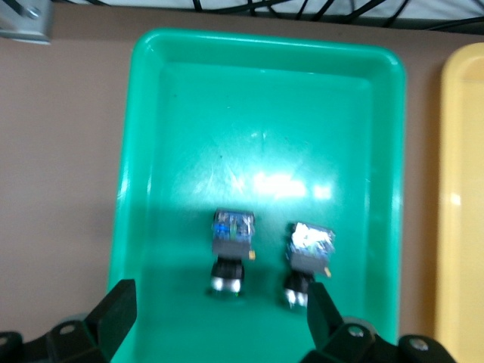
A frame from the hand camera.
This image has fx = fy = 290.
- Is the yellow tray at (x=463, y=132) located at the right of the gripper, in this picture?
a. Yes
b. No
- a
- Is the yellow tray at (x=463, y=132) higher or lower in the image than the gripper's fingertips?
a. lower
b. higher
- b
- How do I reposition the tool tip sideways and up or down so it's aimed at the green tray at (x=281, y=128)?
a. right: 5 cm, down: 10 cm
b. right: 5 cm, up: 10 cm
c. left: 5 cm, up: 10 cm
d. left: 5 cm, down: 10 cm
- b
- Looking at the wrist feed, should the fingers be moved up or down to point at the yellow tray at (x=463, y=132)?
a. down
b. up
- b
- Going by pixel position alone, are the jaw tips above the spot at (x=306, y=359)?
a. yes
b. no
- a
